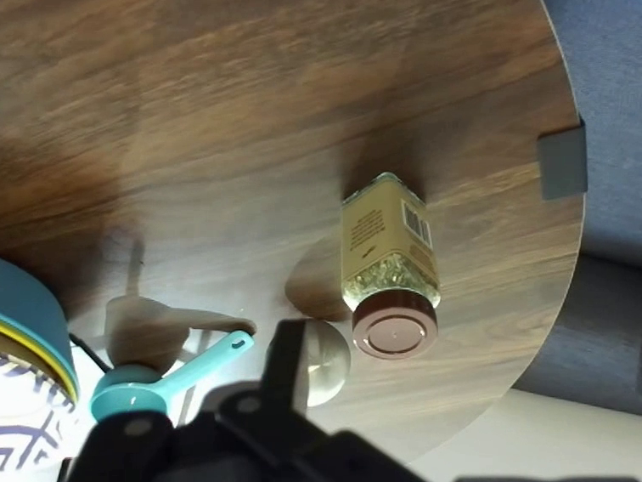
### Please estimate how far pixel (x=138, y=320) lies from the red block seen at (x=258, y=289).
I can't spot any red block.

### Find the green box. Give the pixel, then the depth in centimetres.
I can't spot any green box.

### Tell me how far it is between pixel (x=498, y=302) and pixel (x=574, y=454).
111.6 centimetres

### Along the optical axis, what's the offset from pixel (x=565, y=70) to pixel (x=222, y=178)?
5.4 centimetres

